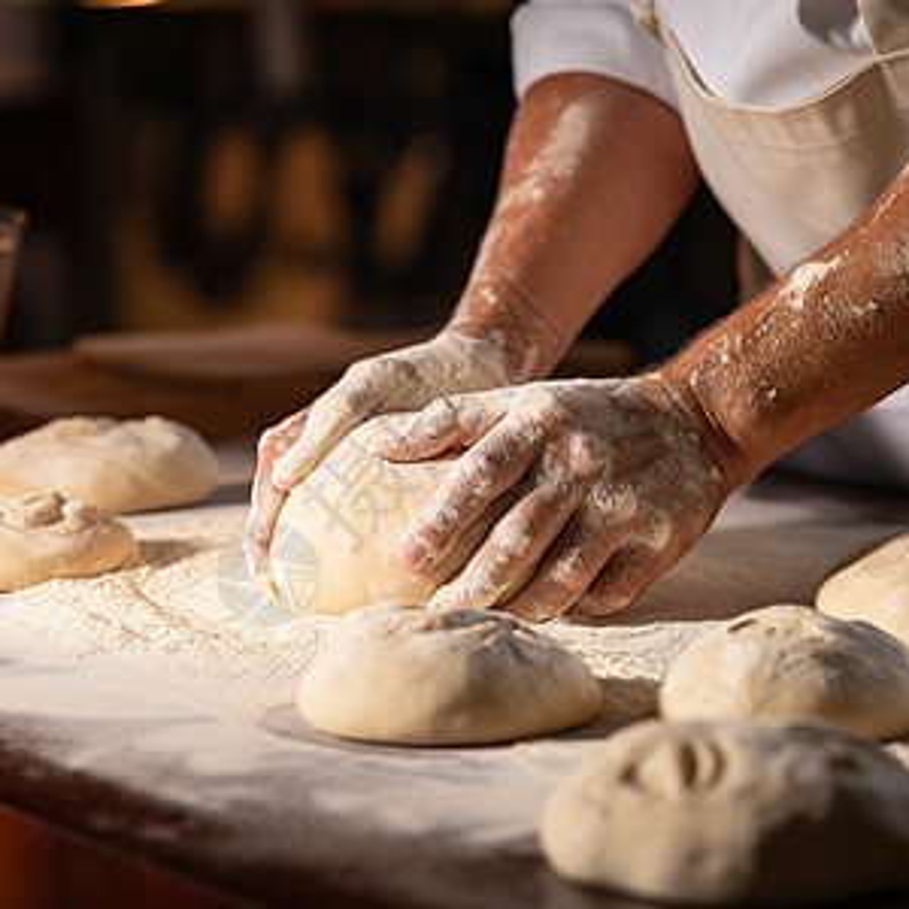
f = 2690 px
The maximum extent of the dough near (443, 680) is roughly 13.0 centimetres.
